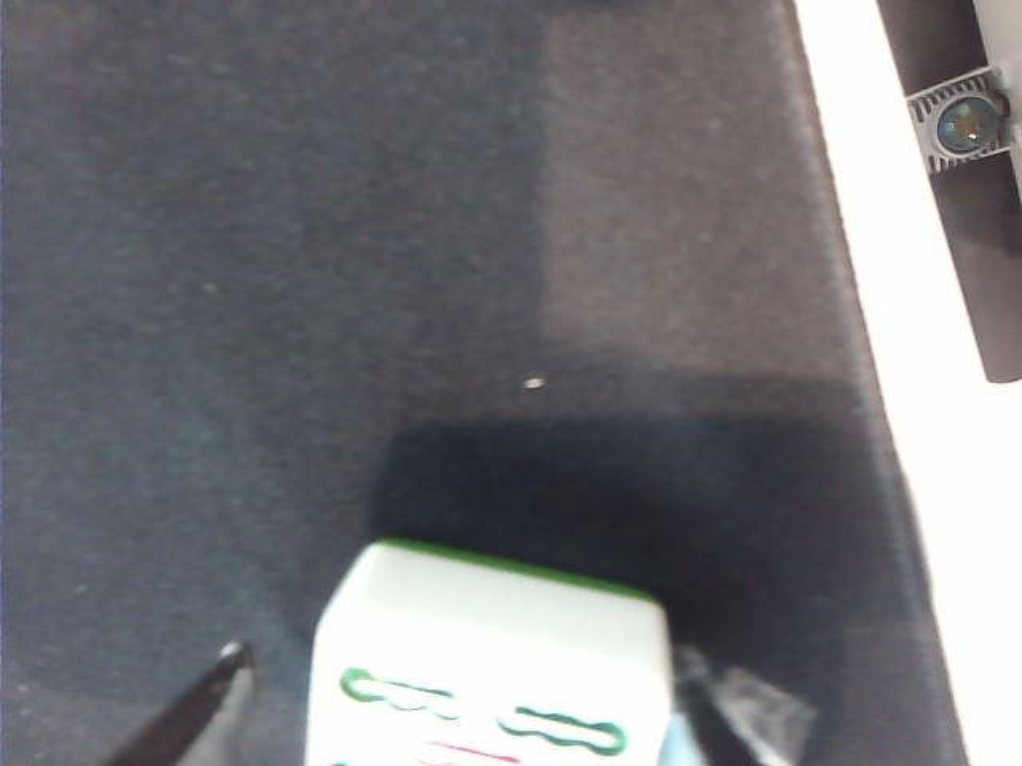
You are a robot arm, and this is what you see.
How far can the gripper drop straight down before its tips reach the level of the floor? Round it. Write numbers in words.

Two centimetres.

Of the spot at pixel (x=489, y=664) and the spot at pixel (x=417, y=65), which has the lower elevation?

The spot at pixel (x=417, y=65).

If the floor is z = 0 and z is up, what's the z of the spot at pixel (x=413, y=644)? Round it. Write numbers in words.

Two centimetres.

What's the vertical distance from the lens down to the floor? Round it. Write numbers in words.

Ten centimetres.

